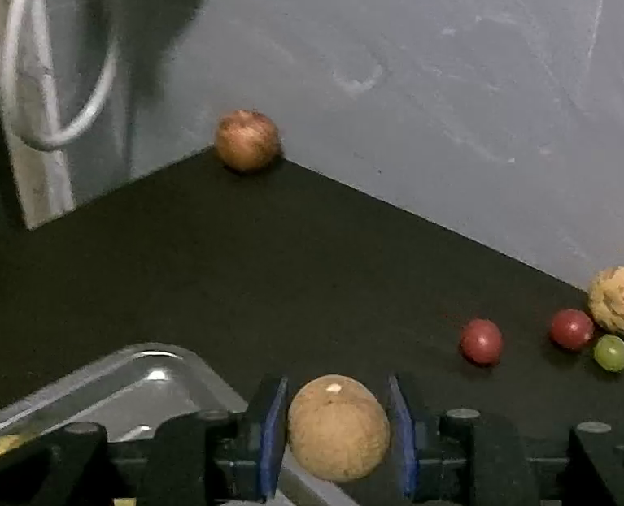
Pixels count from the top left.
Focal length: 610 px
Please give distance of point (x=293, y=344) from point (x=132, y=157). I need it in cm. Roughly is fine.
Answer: 54 centimeters
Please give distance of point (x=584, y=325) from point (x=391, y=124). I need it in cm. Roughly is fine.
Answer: 25 centimeters
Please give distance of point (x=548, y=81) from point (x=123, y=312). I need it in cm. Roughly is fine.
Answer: 37 centimeters
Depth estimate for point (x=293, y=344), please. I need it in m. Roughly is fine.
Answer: 0.42 meters
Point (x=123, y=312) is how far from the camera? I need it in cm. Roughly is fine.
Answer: 44 centimeters
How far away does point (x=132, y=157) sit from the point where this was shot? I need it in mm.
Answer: 850 millimeters
